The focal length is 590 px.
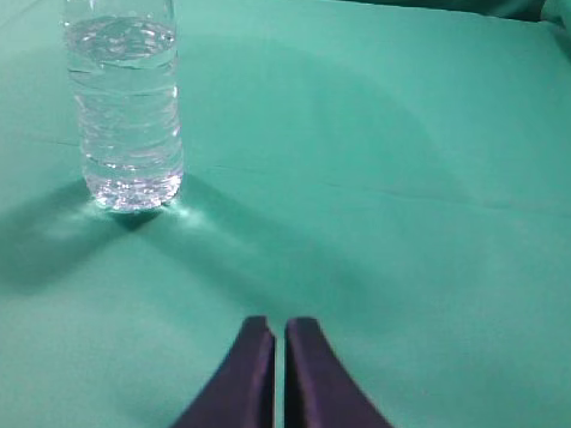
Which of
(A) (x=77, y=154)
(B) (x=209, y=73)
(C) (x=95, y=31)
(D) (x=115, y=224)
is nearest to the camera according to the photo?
(C) (x=95, y=31)

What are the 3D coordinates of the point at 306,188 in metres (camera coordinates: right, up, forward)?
(0.014, 0.017, 0.388)

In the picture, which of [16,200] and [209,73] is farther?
[209,73]

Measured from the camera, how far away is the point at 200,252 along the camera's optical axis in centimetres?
33.9

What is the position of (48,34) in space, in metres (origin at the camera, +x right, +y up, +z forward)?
(-0.228, 0.173, 0.560)

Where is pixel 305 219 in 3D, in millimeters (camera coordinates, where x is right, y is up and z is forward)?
(12, -4, 364)

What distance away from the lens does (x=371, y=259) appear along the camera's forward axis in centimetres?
33.9

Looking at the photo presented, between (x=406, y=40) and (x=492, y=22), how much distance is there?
11.4 cm

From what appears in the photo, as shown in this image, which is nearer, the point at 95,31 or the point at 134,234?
the point at 95,31

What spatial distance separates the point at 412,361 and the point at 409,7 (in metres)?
0.478

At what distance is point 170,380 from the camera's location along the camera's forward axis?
274 mm

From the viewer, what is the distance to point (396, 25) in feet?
1.997

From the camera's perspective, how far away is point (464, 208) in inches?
14.88

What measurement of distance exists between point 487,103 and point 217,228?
26.4 centimetres

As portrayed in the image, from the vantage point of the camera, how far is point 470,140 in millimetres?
440

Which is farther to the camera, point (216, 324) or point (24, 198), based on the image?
point (24, 198)

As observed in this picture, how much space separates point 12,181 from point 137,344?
0.540 ft

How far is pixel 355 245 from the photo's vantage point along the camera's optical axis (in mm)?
348

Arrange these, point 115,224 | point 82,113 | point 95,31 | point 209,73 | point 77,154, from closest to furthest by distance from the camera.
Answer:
point 95,31
point 82,113
point 115,224
point 77,154
point 209,73

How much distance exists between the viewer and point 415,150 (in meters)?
0.428

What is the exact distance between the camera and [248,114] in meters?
0.461

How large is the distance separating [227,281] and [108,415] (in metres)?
0.092

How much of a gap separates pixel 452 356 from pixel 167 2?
0.225m
